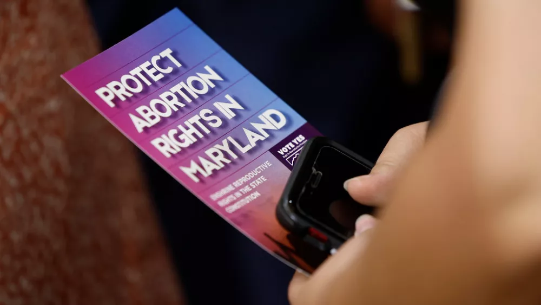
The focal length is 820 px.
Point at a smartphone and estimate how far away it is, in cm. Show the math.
Location: (323, 194)
Opposite edges: (313, 245), (331, 140)
Size in the image = √((331 − 313)² + (245 − 140)²) = 107 px
Actual size ≈ 7.2 cm
Distance = focal length × actual size ÷ size in the image = 820 × 7.2 ÷ 107 = 55.2 cm
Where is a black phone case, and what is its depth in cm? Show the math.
Location: (294, 190)
Opposite edges: (303, 238), (319, 136)
Size in the image = √((319 − 303)² + (238 − 136)²) = 103 px
Actual size ≈ 6.8 cm
Distance = focal length × actual size ÷ size in the image = 820 × 6.8 ÷ 103 = 54.1 cm
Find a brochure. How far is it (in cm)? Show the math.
Location: (203, 124)
Opposite edges: (120, 41), (326, 254)
Size in the image = √((326 − 120)² + (254 − 41)²) = 296 px
Actual size ≈ 20.1 cm
Distance = focal length × actual size ÷ size in the image = 820 × 20.1 ÷ 296 = 55.7 cm
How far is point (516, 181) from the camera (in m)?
0.37
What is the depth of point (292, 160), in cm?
57.1
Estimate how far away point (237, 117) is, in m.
0.57
